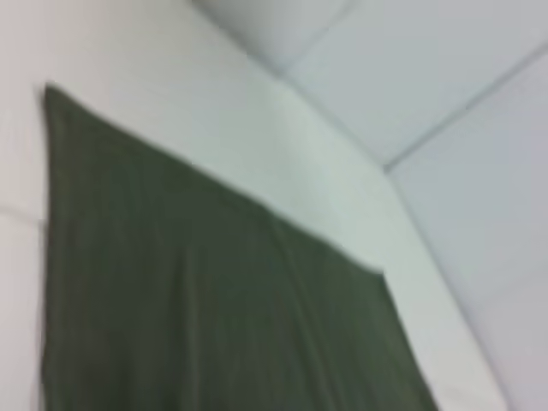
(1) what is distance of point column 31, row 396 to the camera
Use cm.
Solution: About 25.2cm.
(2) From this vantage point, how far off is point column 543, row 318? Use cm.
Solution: About 85.4cm.
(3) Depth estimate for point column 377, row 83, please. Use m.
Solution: About 0.995m.
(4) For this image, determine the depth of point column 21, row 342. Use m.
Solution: About 0.266m.
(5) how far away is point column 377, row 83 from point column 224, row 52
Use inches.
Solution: About 13.5in.
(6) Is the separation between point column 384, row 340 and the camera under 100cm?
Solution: Yep.
